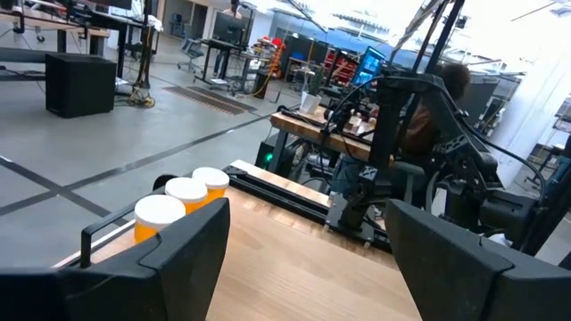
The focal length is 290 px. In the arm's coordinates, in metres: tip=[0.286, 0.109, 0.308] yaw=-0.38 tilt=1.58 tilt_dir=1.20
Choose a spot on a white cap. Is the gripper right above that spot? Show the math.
White cap: pixel (159, 209)
Going straight down, the gripper lands: below the picture
Gap right in the picture: about -0.106 m
Gap up in the picture: about 0.144 m
Picture right, in the arm's axes = (cos(yaw), sin(yaw)) = (cos(-0.38), sin(-0.38)) = (0.929, -0.371)
Picture up, in the arm's axes = (-sin(yaw), cos(yaw)) = (0.371, 0.929)
Move = gap right * picture right + gap up * picture up = -0.106 * (0.929, -0.371) + 0.144 * (0.371, 0.929) = (-0.045, 0.173) m
New position = tip + move = (0.286, 0.109) + (-0.045, 0.173) = (0.241, 0.282) m
Length of the move = sqrt((-0.045)^2 + 0.173^2) = 0.179 m
Lined up (within 0.02 m)? 0.179 >= 0.02, so no
